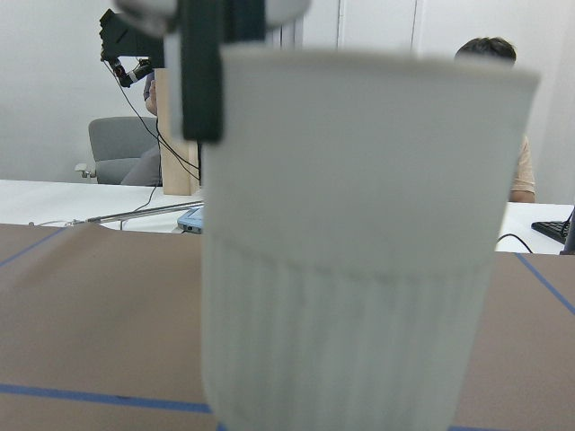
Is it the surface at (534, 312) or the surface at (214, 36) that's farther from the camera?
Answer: My answer is the surface at (534, 312).
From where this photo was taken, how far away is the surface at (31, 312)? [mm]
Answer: 492 mm or so.
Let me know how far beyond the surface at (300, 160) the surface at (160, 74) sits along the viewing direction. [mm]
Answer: It's 1119 mm deeper.
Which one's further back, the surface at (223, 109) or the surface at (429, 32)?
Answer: The surface at (429, 32), I'd say.
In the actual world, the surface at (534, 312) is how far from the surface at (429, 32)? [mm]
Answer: Somewhere around 2215 mm.
